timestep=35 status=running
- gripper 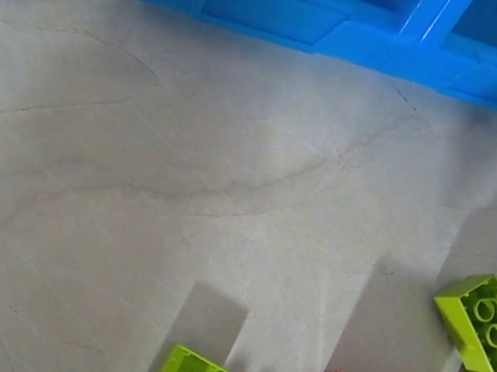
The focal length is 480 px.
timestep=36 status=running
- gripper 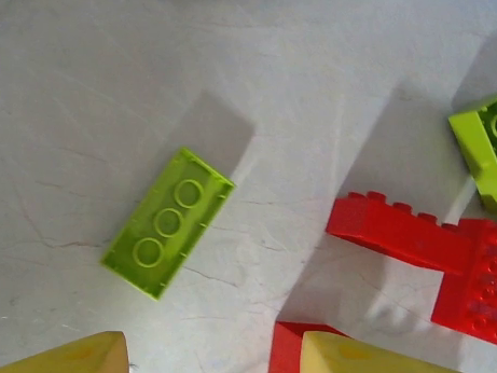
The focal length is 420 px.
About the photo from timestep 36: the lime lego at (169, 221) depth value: 188 millimeters.
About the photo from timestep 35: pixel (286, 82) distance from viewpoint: 295 millimeters.
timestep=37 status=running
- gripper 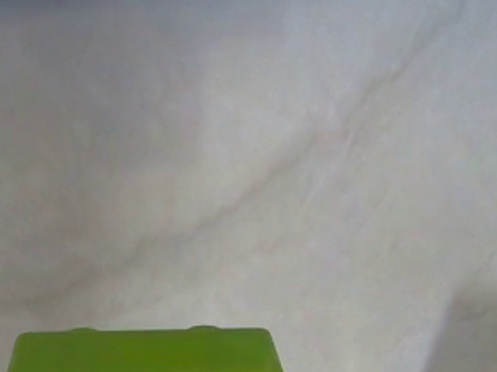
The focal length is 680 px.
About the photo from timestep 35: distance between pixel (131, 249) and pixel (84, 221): 27 millimeters.
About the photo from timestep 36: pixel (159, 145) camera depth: 199 millimeters.
